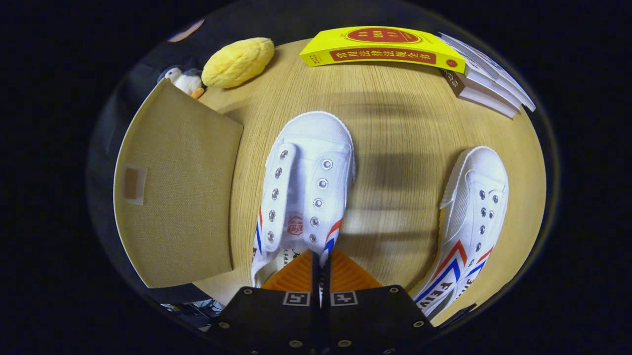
How far away does the round wooden table located at (395, 128) sit from the point where this was shot? Give it in mm. -> 153 millimeters
How far is the spot at pixel (257, 153) from where the picture was taken? Give it in mm. -> 199 millimeters
depth from camera for the spot at pixel (357, 232)
Give it in mm. -> 151 millimeters
which is nearer, the spot at pixel (262, 96) or the spot at pixel (366, 121) -> The spot at pixel (366, 121)
which one is more distant the spot at pixel (246, 78) or the spot at pixel (200, 152) -> The spot at pixel (246, 78)
What's the depth of the spot at pixel (429, 128) in this frame? Give it in mm. -> 141 millimeters
